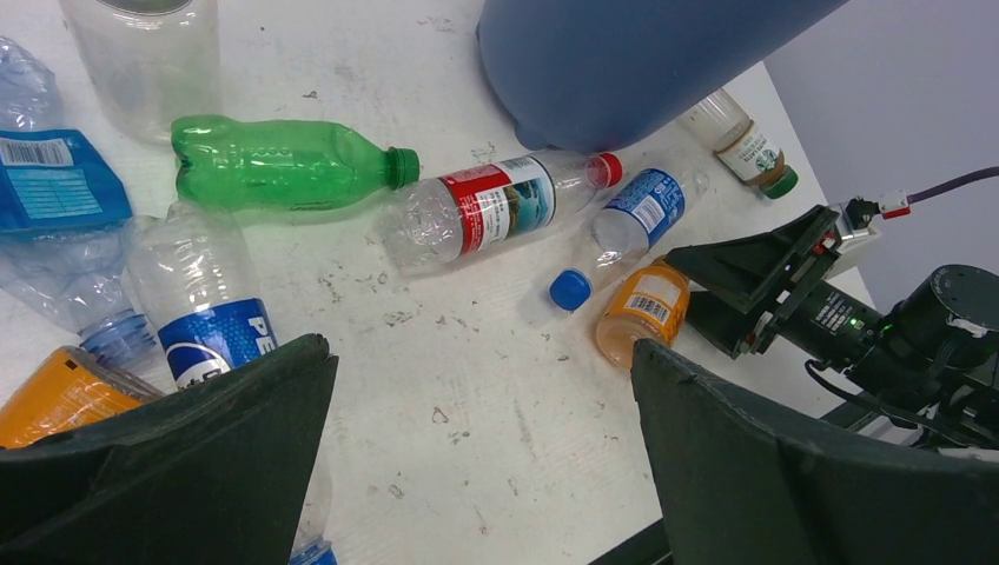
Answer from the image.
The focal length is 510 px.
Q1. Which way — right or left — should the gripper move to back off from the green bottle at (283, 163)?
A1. right

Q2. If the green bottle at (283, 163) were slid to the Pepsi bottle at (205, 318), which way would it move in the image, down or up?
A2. down

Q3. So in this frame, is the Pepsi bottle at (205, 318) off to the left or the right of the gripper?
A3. left

